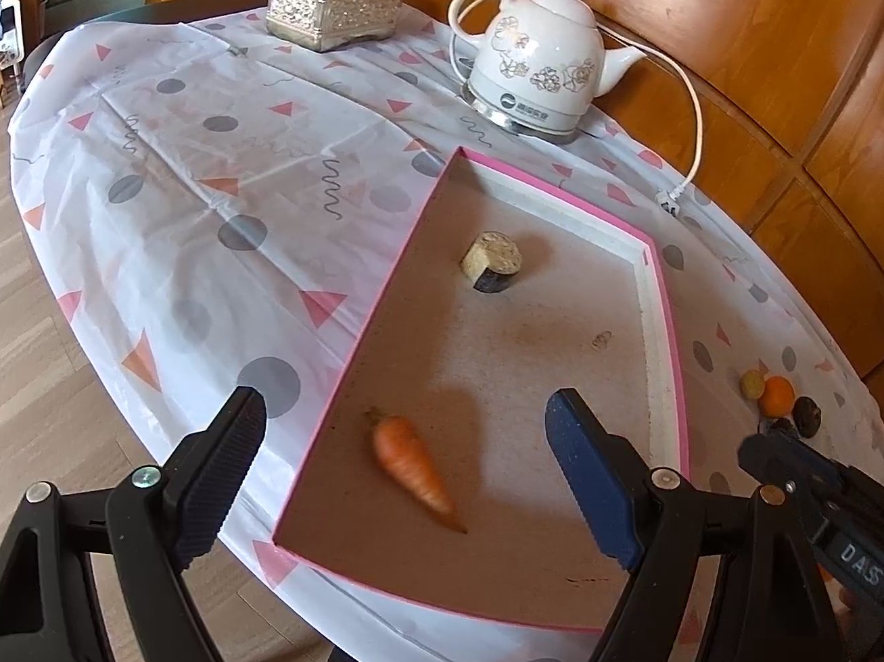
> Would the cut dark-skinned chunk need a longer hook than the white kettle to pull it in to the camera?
no
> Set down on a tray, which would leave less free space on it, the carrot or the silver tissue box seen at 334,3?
the silver tissue box
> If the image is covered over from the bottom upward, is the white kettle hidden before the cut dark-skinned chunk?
no
